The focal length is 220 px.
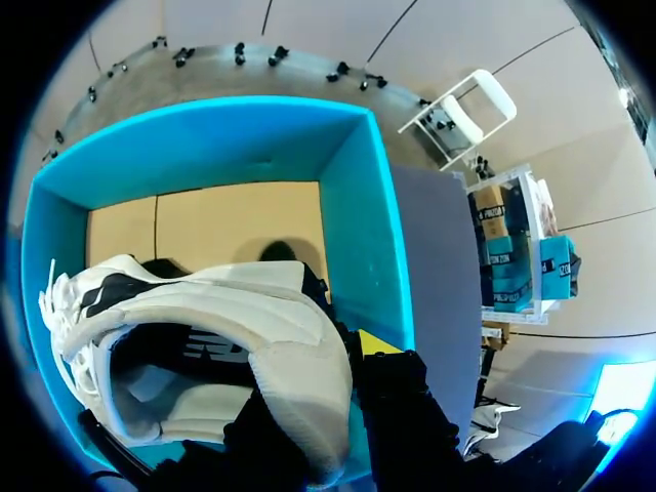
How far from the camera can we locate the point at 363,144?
15.2cm

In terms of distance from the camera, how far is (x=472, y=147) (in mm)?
1180

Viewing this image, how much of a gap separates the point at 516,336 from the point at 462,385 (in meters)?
1.528

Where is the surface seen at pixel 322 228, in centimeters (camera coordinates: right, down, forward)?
(-2.4, -2.9, 25.9)

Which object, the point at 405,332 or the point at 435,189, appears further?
the point at 435,189

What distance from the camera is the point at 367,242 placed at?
0.166 meters

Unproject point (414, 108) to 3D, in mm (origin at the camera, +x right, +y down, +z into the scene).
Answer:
(646, -1285, 1536)

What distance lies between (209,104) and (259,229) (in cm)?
15.2

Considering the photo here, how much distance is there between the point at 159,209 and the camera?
184 mm

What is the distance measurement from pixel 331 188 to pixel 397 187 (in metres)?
0.137

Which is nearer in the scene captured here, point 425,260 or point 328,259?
point 328,259

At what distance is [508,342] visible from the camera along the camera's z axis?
1.281 metres

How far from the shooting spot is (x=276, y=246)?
0.236 metres

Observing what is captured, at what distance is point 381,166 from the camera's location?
13.9 cm

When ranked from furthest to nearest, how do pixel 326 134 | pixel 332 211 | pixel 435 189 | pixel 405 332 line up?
pixel 435 189 → pixel 332 211 → pixel 326 134 → pixel 405 332

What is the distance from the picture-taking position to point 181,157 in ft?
0.460

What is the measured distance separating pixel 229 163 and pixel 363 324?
19.9cm
